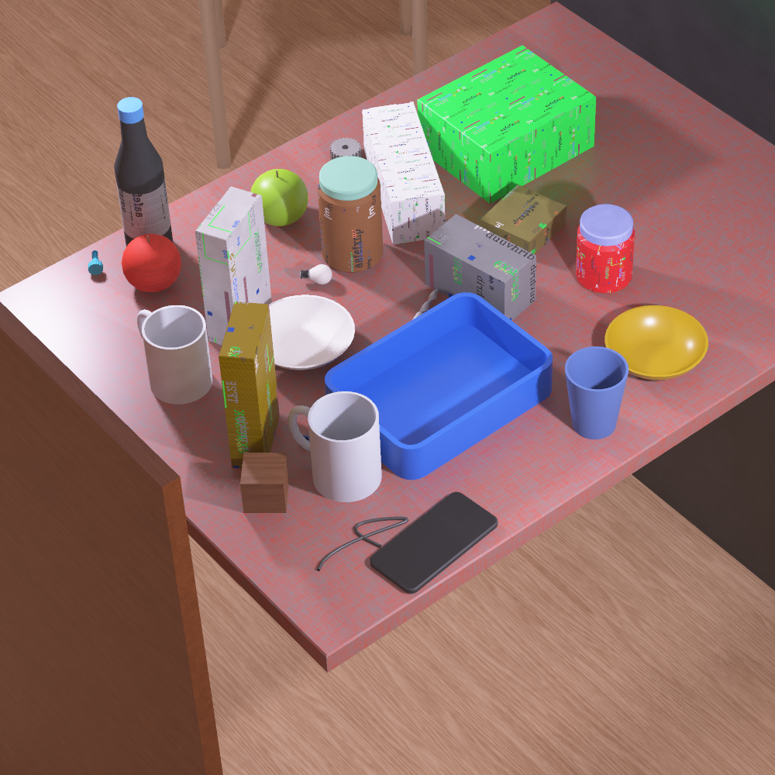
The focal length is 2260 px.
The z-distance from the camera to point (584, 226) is two hundred seventy-five centimetres.
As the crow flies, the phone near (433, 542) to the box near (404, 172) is fifty-seven centimetres.
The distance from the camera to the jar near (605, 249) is two hundred seventy-four centimetres.
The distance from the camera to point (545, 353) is two hundred sixty-six centimetres.
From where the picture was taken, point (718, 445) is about three hundred forty-five centimetres away.
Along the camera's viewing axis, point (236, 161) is four hundred thirty centimetres out.
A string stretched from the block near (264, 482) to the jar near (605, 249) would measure fifty-three centimetres.
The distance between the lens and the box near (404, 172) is two hundred eighty-six centimetres.
